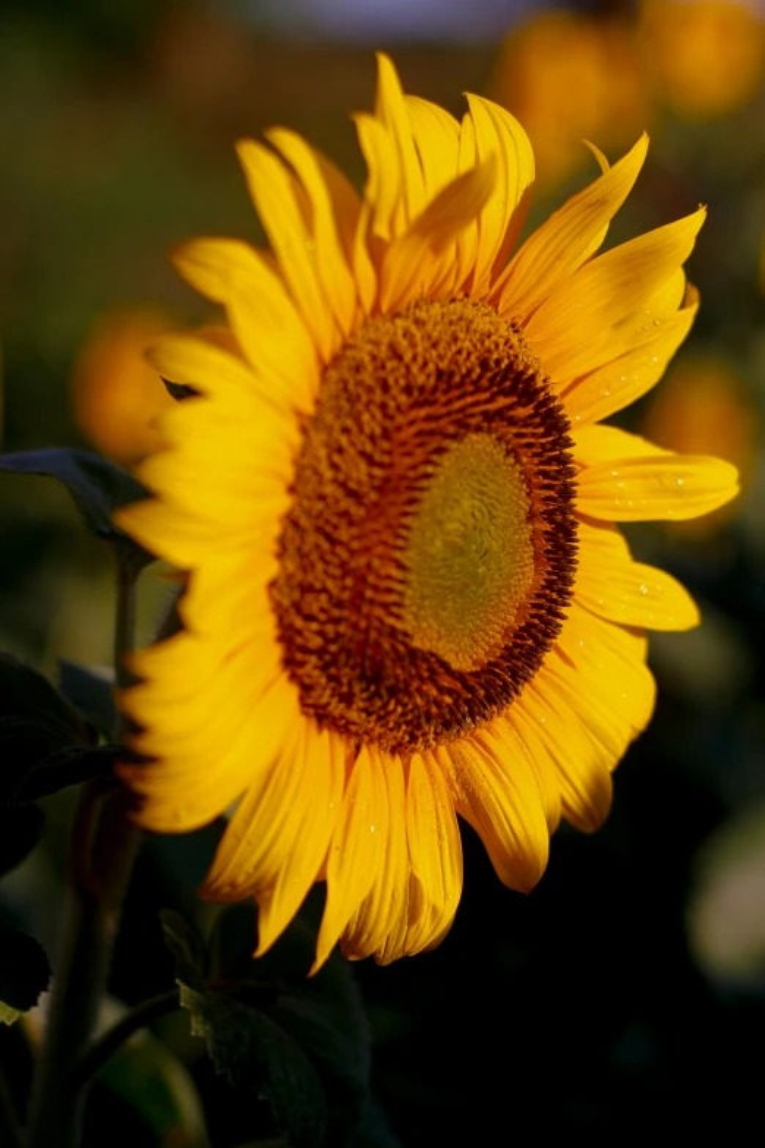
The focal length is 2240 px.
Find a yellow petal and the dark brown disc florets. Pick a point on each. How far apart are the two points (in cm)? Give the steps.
Yellow petal: pixel (353, 849), depth ≈ 47.5 cm
Dark brown disc florets: pixel (425, 528), depth ≈ 47.6 cm
Difference across the image ≈ 7.0 cm
Depth difference = 47.6 - 47.5 = 0.1 cm
Straight-line distance = sqrt(difference across the image^2 + depth difference^2) = sqrt(7.0^2 + 0.1^2) = 7.0 cm
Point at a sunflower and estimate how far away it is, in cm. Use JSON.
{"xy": [412, 525], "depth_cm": 47.4}
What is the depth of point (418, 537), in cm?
47.5
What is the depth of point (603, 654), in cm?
53.3
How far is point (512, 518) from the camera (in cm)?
50.2
